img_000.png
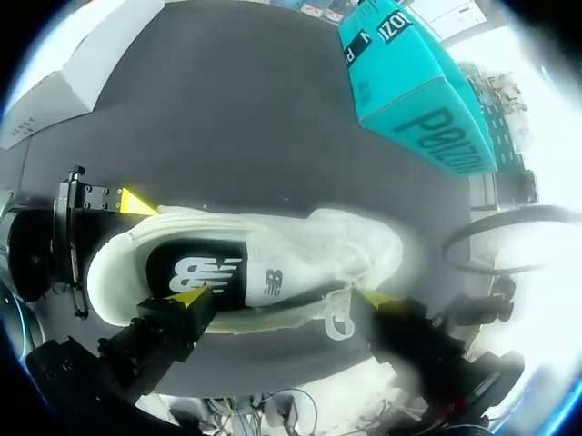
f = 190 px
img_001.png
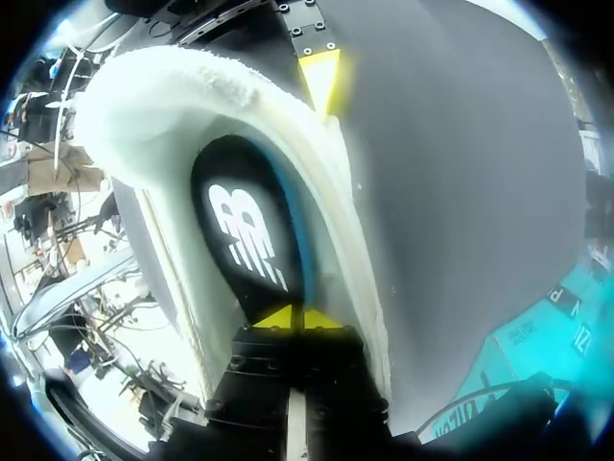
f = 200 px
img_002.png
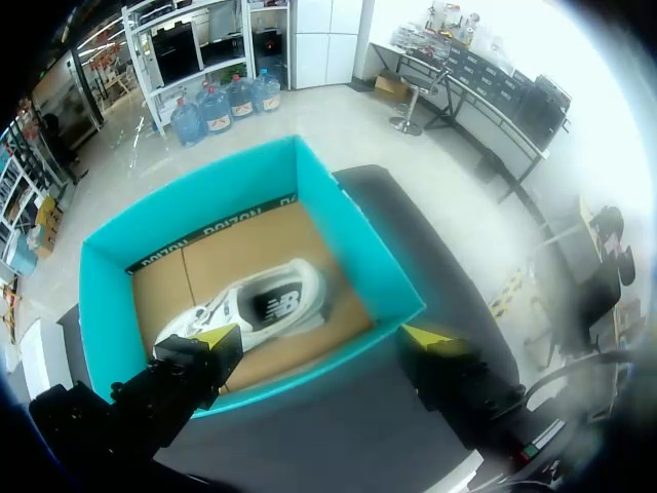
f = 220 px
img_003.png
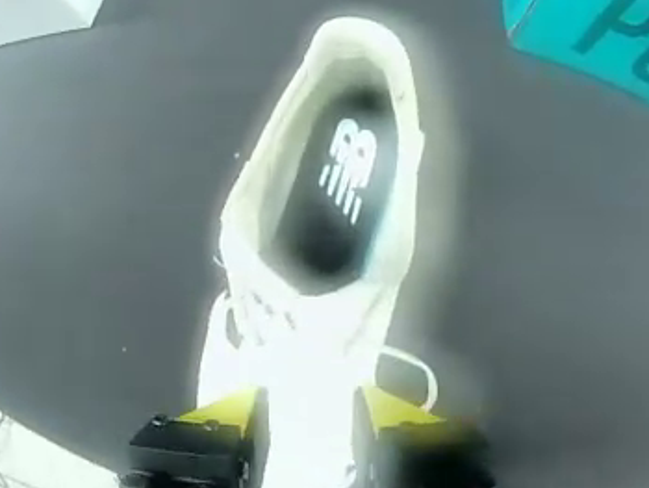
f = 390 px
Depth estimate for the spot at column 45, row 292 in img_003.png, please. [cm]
26.7 cm

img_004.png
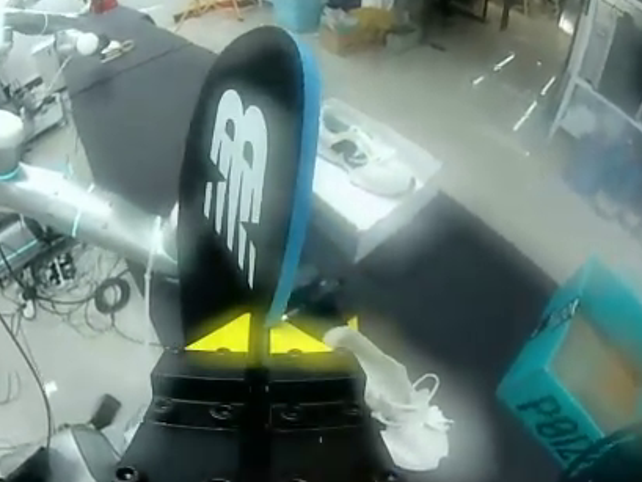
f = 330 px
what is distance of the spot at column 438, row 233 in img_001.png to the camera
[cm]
12.3 cm

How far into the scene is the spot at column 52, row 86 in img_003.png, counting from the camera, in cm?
28.7 cm

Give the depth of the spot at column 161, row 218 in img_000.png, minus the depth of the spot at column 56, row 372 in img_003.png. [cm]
-15.3 cm

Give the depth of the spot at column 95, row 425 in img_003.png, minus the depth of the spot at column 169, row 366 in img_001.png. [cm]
-160.1 cm

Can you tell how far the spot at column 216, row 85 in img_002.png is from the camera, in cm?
154.4 cm

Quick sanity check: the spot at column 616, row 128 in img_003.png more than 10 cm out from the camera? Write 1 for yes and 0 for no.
1

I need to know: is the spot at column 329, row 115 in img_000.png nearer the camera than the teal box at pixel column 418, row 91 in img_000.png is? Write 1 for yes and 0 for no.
0

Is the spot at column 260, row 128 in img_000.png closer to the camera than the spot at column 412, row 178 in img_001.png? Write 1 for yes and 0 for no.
0

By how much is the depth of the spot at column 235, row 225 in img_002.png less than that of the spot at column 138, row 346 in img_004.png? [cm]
86.7 cm

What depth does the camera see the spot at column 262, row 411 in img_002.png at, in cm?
25.3 cm

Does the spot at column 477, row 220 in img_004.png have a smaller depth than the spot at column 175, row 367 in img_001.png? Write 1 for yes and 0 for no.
1

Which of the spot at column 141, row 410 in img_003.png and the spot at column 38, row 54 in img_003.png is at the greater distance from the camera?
the spot at column 38, row 54 in img_003.png

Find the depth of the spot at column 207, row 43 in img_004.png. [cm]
311.6 cm

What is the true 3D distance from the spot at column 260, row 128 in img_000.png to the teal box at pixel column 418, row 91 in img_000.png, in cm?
19.3 cm

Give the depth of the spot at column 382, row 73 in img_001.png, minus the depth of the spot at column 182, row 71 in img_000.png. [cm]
-6.5 cm

